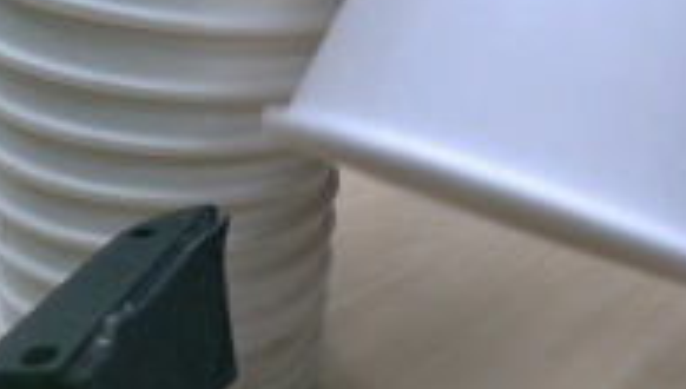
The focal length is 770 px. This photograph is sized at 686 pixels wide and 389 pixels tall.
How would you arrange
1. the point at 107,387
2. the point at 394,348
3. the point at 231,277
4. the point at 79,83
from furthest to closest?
the point at 394,348, the point at 231,277, the point at 79,83, the point at 107,387

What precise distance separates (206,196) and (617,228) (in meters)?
0.10

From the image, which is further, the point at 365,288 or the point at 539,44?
the point at 365,288

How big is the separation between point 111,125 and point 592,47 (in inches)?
3.94

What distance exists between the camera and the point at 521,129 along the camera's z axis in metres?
0.10

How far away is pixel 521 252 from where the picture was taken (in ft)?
1.01

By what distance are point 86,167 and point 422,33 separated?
0.09 meters

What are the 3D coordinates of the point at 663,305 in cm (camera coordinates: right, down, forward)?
(12.4, 4.3, 28.3)

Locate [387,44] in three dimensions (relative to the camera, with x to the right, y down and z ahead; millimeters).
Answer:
(6, -21, 107)

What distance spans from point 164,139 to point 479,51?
0.266ft

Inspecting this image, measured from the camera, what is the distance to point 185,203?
16.7 centimetres

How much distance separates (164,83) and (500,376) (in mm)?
141

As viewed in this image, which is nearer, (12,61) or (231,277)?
(12,61)

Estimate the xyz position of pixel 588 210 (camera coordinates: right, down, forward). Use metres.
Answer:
(0.030, 0.002, 0.092)

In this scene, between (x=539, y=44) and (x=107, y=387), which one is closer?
(x=107, y=387)

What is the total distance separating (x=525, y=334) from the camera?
25.8 cm

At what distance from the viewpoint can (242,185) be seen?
0.17m

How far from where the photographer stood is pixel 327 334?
0.25 meters

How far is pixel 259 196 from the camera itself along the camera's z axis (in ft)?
0.57

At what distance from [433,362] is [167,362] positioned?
0.546ft

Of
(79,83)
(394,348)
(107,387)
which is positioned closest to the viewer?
(107,387)

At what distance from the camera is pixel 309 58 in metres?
0.17

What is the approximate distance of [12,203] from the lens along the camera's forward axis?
0.17m
